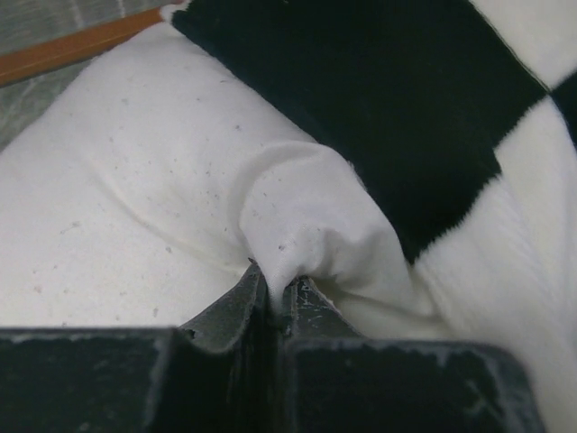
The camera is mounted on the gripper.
Operator: Which one is closer to the lens, the spot at pixel [527, 340] or the spot at pixel [375, 76], in this image?
Robot: The spot at pixel [527, 340].
Operator: Is it more than 7 inches from the camera to the spot at pixel [220, 309]?
Robot: No.
Operator: Depth-wise, which is further back, the spot at pixel [526, 193] or the spot at pixel [515, 51]?
Robot: The spot at pixel [515, 51].
Operator: dist the spot at pixel [18, 196] to the spot at pixel [526, 193]?
Robot: 7.8 inches.
Operator: How far is the spot at pixel [18, 196] from me, looking through this camera?
Robot: 6.5 inches.
Operator: Judging from the image, how far is the spot at pixel [527, 340] from the spot at pixel [515, 51]?
Robot: 4.8 inches.
Operator: camera to the spot at pixel [378, 124] distance pls
Robot: 5.9 inches.
